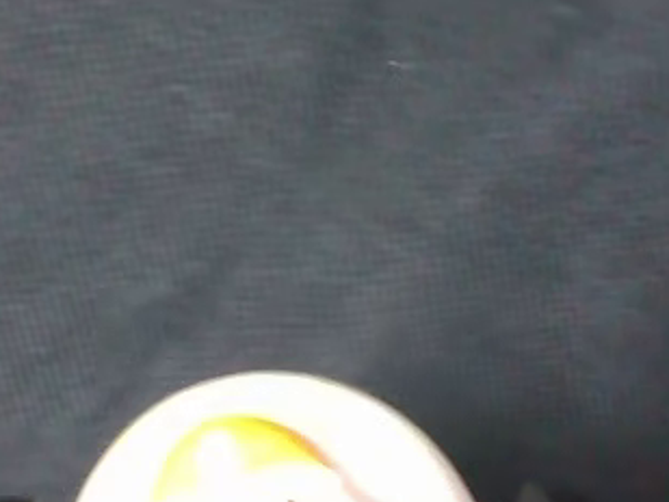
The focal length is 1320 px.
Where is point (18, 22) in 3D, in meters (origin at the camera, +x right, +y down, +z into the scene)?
(-0.057, -0.041, 0.235)

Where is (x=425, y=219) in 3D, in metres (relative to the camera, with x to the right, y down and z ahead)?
(0.017, -0.006, 0.252)

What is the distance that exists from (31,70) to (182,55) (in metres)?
0.028

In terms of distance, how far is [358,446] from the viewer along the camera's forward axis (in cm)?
11.3

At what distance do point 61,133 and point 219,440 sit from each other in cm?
14.5

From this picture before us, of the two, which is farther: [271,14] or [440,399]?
[440,399]

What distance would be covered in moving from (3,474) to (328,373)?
2.66 inches

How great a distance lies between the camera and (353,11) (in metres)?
0.240

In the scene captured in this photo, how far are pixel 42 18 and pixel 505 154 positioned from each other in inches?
3.51

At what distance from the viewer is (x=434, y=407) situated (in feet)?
0.862

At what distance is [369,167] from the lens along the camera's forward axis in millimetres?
248

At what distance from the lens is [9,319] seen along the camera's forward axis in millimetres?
249

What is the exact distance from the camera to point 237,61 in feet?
0.789

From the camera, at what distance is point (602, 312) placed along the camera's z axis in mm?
261

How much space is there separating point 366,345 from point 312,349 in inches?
0.42

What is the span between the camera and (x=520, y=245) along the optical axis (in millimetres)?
255

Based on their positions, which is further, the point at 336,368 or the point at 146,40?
the point at 336,368

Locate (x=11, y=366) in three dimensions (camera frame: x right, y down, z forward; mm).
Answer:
(-62, 22, 252)

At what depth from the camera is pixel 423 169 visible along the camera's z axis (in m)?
0.249

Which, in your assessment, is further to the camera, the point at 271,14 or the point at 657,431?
the point at 657,431

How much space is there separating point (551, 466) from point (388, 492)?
0.539 ft
